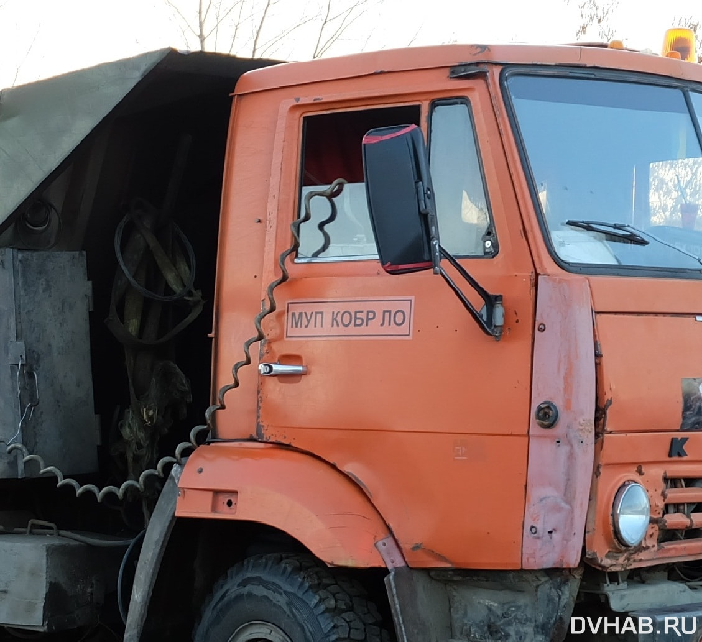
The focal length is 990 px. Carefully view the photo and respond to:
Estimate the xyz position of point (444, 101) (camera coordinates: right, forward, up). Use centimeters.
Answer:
(33, 347, 77)

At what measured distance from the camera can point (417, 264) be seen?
9.98ft

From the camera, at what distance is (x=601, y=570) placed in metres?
3.13

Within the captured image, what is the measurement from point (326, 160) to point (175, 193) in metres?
1.23

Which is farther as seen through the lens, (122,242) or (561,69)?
(122,242)

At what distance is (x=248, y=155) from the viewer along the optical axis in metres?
3.93

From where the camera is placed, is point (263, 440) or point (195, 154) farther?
point (195, 154)

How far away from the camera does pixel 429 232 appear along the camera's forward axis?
3041 millimetres

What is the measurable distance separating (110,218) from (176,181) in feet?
1.20

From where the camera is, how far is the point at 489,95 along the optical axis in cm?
338

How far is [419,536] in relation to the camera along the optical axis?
3248 millimetres

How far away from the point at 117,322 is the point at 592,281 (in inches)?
92.5

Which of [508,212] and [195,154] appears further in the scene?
[195,154]

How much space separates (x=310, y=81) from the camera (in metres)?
3.75

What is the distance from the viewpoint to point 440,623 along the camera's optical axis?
3279 millimetres

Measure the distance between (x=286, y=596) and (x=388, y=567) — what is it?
18.5 inches

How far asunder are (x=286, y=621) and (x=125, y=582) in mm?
1020

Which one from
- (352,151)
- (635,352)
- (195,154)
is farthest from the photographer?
(195,154)

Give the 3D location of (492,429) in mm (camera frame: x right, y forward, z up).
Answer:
(454, 3174, -350)

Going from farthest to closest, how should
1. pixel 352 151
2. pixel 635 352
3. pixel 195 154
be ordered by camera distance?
pixel 195 154 → pixel 352 151 → pixel 635 352

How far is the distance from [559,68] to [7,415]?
2.72 metres

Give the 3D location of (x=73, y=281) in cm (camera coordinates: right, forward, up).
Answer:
(-129, 459, 18)

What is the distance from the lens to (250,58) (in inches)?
160
